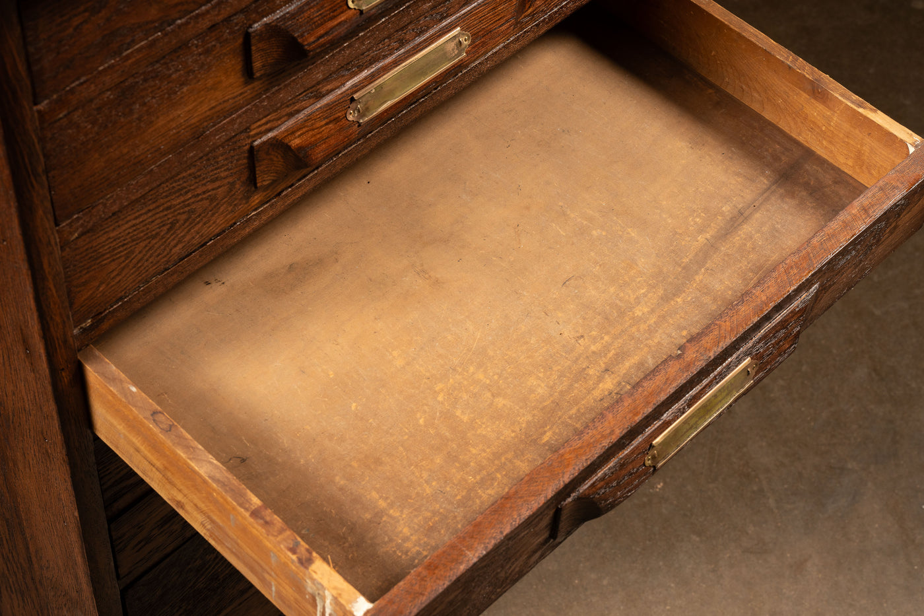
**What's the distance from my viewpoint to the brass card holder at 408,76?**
88.0 centimetres

